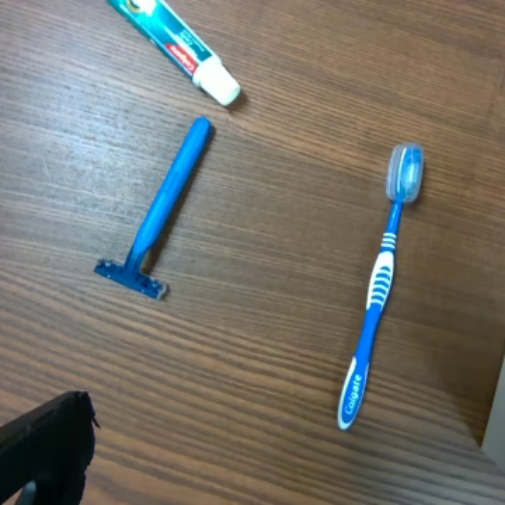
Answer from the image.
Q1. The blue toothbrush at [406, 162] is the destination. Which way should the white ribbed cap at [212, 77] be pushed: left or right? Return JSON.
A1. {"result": "right"}

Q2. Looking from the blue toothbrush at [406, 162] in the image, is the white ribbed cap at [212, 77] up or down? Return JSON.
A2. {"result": "up"}

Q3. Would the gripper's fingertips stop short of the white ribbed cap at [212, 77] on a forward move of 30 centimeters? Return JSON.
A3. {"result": false}

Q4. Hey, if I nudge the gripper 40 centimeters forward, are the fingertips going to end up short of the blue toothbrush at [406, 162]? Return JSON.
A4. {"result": false}

